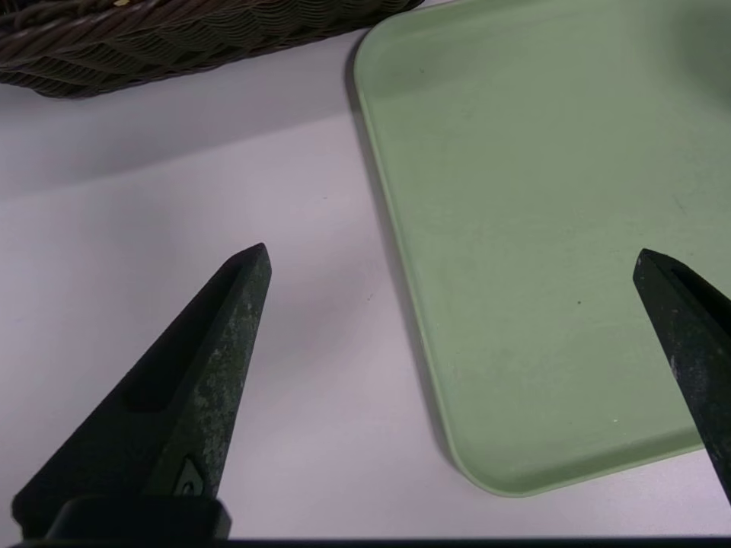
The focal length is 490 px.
**is the camera less than 60 centimetres away from the green tray at (573,229)
Return a boolean.**
true

**Give the 3D distance separating the green tray at (573,229) and the spot at (116,149). Reply in plain English.**
Taking depth into account, the green tray at (573,229) and the spot at (116,149) are 26.4 centimetres apart.

**From this vantage point, how far off is the spot at (451,179)? Reply in plain English.**
As far as I can tell, the spot at (451,179) is 27.2 centimetres from the camera.

